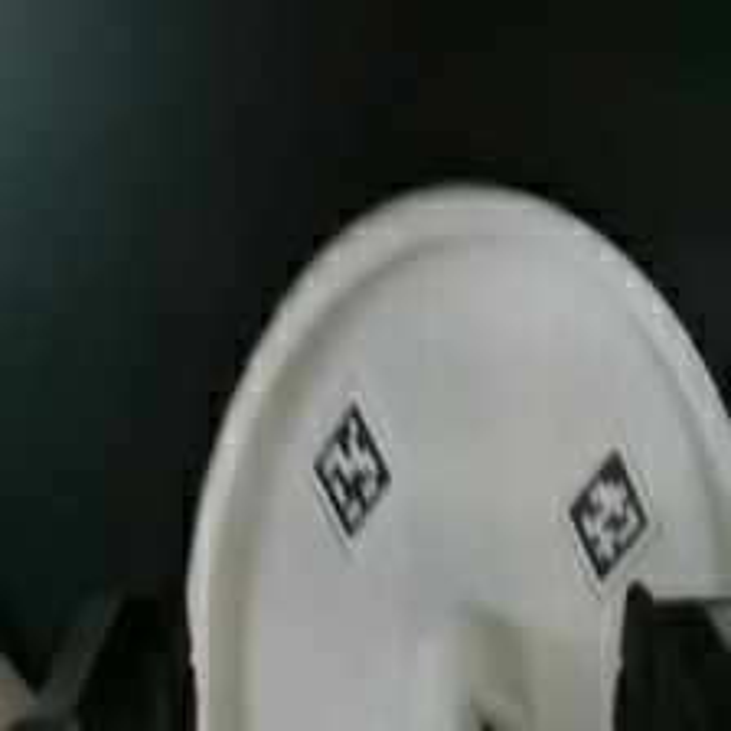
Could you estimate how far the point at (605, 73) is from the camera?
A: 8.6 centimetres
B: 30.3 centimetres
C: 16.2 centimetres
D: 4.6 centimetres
C

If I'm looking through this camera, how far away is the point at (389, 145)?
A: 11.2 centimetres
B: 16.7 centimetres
B

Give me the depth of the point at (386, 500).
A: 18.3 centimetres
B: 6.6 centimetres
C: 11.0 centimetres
A

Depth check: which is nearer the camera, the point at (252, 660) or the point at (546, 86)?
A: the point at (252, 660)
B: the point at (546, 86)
B

